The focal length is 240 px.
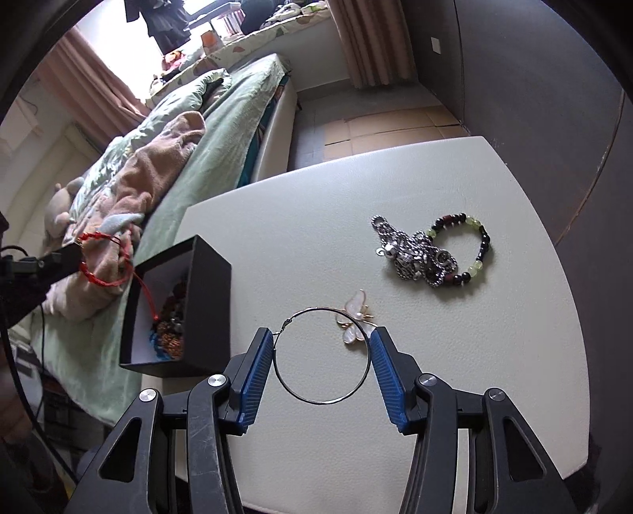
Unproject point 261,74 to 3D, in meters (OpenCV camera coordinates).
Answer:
(-0.245, -0.830, 0.752)

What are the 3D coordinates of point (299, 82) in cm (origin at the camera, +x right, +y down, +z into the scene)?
(-13.9, -126.6, 126.1)

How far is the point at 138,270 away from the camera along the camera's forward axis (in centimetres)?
21.3

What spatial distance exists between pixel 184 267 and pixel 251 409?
20.1 cm

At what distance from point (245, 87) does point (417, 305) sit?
92.6cm

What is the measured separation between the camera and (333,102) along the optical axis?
1.266 m

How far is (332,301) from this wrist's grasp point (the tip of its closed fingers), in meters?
0.063

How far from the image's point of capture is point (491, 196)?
7.05 inches

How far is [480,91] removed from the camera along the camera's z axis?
55.6cm

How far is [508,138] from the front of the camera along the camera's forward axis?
517 millimetres

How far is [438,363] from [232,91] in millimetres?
1004

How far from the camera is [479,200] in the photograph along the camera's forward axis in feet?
0.600

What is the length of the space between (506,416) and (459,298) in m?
0.118

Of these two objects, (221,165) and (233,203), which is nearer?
(233,203)

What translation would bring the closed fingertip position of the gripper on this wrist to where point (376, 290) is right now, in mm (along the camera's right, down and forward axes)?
(42, -23, 53)

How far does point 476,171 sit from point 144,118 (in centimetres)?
210.5

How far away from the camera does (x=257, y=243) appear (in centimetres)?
24.7

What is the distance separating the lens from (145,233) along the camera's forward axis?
35.6 cm

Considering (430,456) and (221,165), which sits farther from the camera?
(221,165)

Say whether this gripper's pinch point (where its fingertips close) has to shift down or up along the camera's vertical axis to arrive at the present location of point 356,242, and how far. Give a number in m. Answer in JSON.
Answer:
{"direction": "up", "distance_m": 0.062}

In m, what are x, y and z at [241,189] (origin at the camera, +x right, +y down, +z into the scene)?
(-0.107, -0.113, 0.306)

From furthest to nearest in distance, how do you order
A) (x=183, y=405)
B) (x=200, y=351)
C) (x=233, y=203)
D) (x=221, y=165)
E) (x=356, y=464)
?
(x=221, y=165) → (x=233, y=203) → (x=200, y=351) → (x=356, y=464) → (x=183, y=405)

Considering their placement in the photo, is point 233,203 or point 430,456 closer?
point 430,456

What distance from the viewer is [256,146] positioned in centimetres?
67.4

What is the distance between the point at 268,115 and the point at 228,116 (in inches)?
12.40

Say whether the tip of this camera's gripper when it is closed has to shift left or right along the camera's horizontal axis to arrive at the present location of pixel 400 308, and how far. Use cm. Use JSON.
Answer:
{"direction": "right", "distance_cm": 5.7}

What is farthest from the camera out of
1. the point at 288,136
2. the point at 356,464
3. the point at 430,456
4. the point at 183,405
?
the point at 288,136
